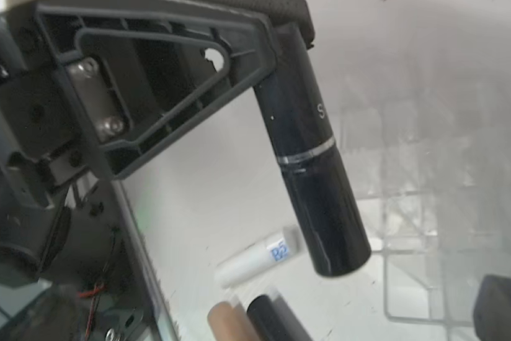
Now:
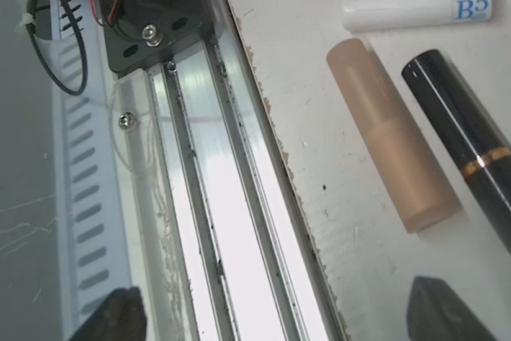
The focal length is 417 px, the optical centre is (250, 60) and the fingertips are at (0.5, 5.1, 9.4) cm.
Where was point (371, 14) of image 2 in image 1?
[230, 275]
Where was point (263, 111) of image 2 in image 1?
out of view
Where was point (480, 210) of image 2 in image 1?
out of view
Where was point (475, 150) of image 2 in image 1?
out of view
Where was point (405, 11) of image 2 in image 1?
[247, 266]
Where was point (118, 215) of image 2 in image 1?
out of view
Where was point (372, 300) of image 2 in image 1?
out of view
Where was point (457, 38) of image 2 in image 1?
[285, 270]
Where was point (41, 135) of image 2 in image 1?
out of view
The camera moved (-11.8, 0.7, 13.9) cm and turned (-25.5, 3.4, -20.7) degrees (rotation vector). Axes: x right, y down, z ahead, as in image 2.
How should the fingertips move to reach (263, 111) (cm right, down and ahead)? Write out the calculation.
In image 1: out of view, so can't triangulate
Estimated depth ~ 21.9 cm
Right of the camera ~ 0.7 cm
Down from the camera ~ 2.5 cm
Offset = (right, down, depth) - fingertips = (0.7, 2.5, 21.9) - (0.5, 5.1, 9.4) = (0.2, -2.6, 12.5) cm
Between the fingers? no
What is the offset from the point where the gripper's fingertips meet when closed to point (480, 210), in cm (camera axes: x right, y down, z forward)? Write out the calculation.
In image 1: out of view, so can't triangulate
Estimated depth ~ 16.7 cm
Right of the camera ~ 9.2 cm
Down from the camera ~ 5.6 cm
Offset = (right, down, depth) - fingertips = (9.2, 5.6, 16.7) - (0.5, 5.1, 9.4) = (8.7, 0.5, 7.3) cm
Between the fingers? no
